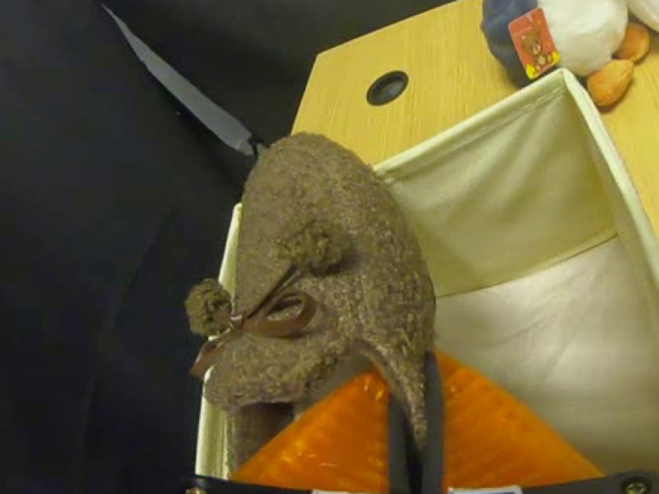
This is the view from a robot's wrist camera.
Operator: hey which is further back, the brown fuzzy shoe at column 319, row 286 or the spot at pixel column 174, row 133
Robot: spot at pixel column 174, row 133
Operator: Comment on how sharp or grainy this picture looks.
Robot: The picture is somewhat soft and grainy, though the main objects are still easy to make out.
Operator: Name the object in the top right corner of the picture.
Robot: A plush toy
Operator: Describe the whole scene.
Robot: A gripper with orange fingers is at a fuzzy brown item decorated with a ribbon bow and pom-poms, over a cream fabric bin. Behind the bin is a light wooden surface with a round black grommet and a plush toy with orange feet. The left side of the view is mostly black.
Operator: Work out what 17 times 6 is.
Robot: 102
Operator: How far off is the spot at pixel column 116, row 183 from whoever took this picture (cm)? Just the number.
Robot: 76.0
